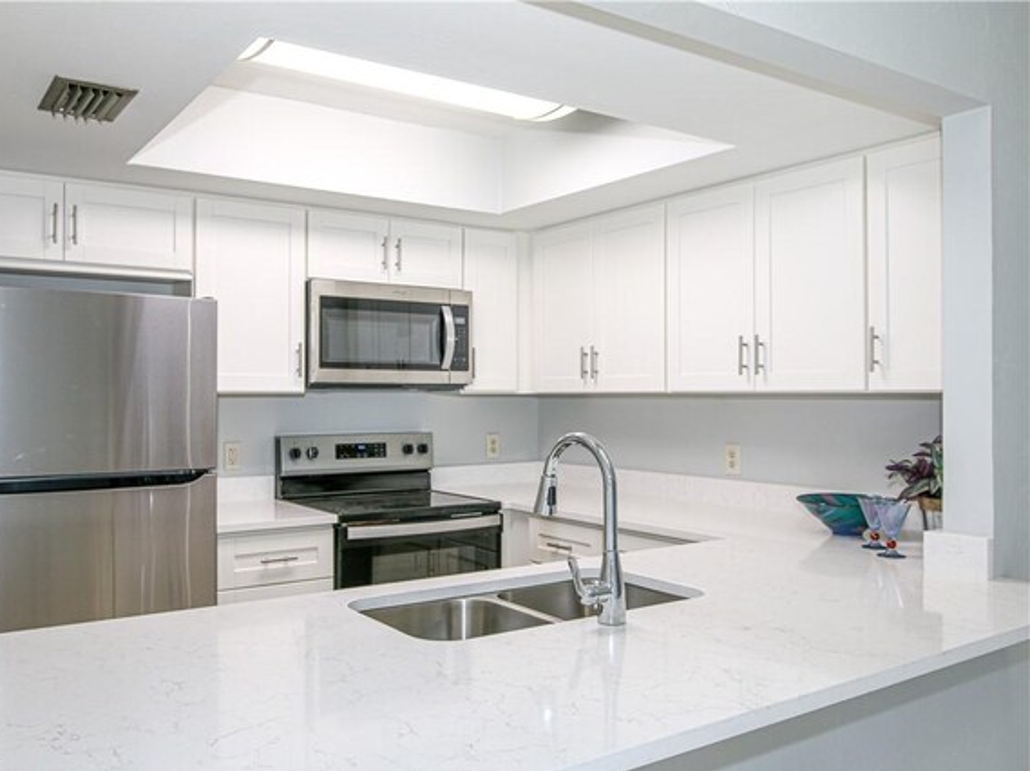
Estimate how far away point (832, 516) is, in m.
2.688
